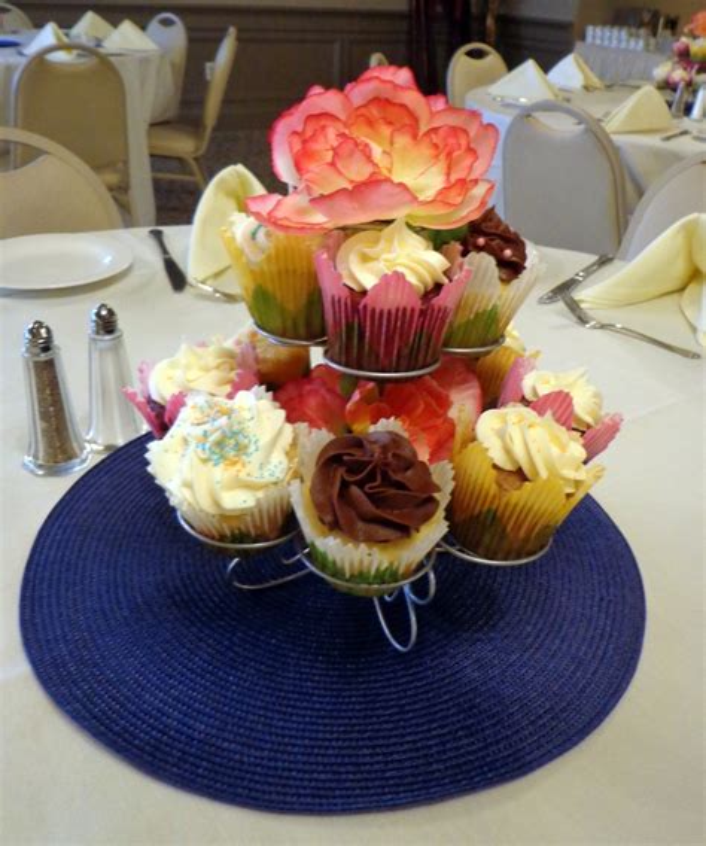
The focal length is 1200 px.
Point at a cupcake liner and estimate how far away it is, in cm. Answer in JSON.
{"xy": [356, 553], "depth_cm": 64.7}
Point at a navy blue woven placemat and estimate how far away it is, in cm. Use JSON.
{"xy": [320, 657], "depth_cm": 70.5}
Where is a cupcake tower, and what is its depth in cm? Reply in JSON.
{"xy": [380, 335], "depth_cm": 66.1}
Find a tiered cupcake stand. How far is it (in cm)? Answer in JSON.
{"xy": [303, 553], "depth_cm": 69.2}
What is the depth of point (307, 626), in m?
0.727
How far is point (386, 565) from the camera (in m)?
0.654
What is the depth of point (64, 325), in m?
1.134
